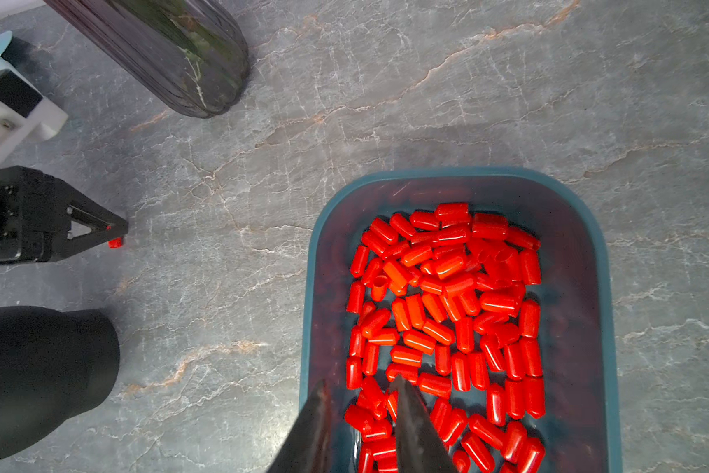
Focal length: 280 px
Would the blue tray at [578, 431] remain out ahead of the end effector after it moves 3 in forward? no
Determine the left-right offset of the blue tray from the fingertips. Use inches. right 4.8 in
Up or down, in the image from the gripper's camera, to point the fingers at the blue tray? down
